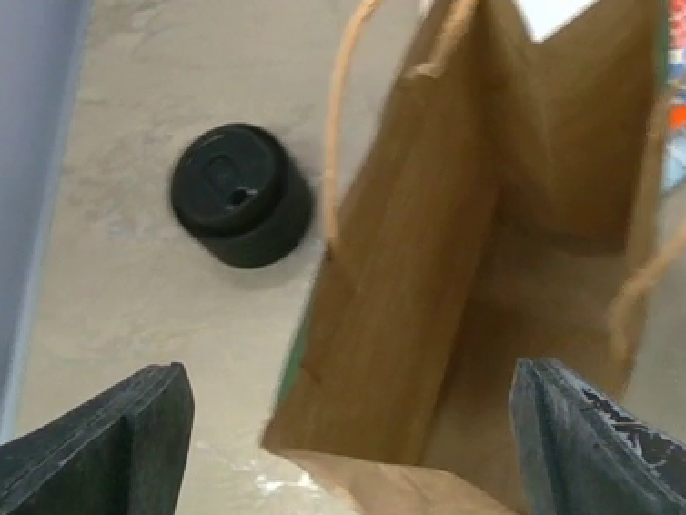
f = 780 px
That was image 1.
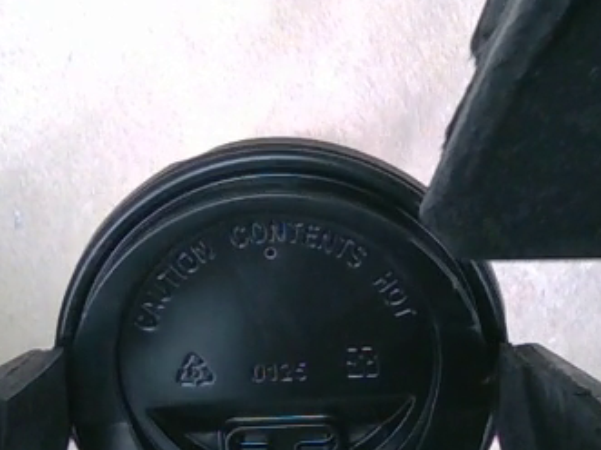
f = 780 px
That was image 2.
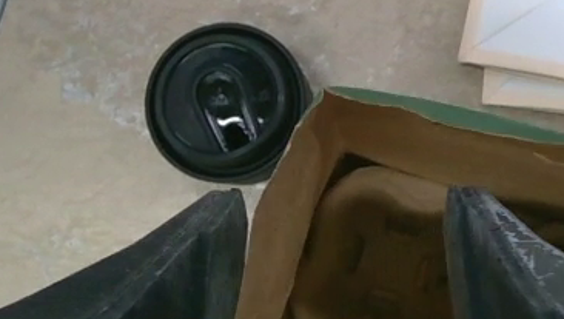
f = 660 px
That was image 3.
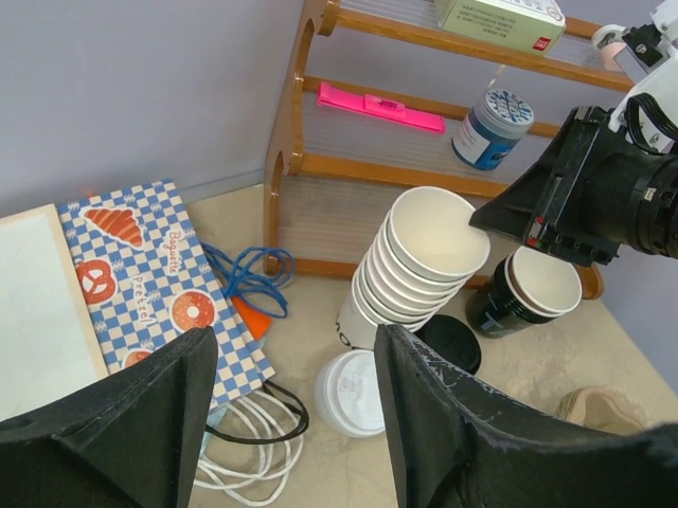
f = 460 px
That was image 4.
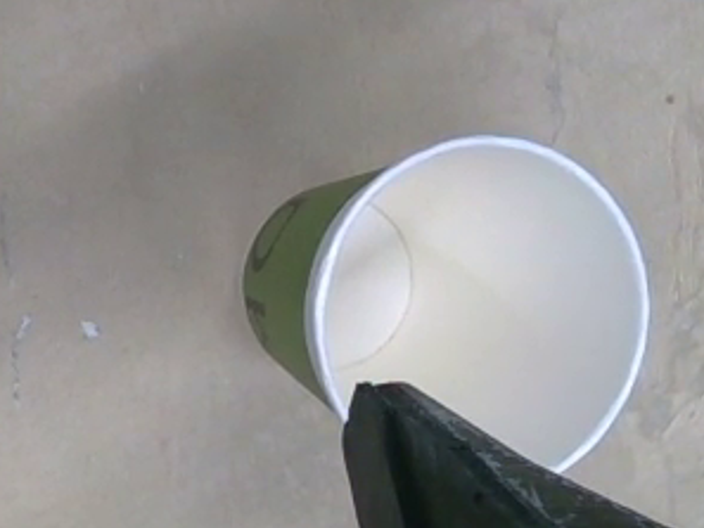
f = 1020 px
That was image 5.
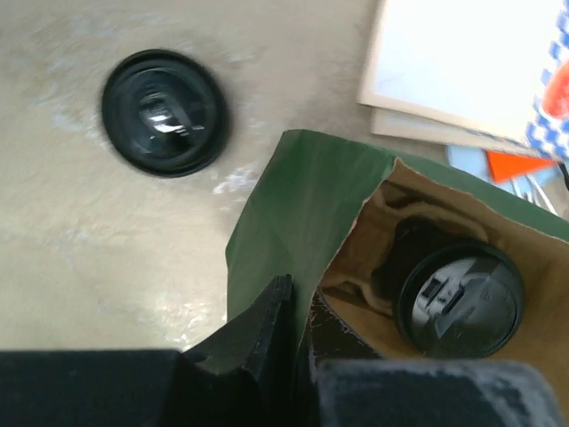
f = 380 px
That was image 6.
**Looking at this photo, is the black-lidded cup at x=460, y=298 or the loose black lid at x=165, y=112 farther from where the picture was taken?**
the loose black lid

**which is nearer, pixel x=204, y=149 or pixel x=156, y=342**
pixel x=204, y=149

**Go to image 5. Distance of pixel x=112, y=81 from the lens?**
325 mm

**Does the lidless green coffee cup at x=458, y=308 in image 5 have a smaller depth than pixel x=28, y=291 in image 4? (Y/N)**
Y

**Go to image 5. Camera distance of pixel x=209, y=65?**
338 mm

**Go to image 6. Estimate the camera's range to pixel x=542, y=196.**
356 mm

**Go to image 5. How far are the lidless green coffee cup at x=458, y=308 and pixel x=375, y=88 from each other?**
81 mm

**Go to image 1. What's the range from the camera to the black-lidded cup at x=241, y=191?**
518 mm

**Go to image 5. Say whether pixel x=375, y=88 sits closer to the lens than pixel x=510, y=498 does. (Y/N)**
N

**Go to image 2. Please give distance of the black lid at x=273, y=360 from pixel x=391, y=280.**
26 mm

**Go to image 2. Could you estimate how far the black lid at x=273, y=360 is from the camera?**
142 mm

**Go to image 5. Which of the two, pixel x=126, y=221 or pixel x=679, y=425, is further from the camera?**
pixel x=679, y=425

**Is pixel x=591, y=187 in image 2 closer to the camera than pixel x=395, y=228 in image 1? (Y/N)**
Y

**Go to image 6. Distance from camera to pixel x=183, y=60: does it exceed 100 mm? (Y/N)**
Y

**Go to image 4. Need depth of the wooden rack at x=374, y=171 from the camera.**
481 mm

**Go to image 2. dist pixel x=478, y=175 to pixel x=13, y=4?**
200 mm

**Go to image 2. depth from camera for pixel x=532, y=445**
132 mm

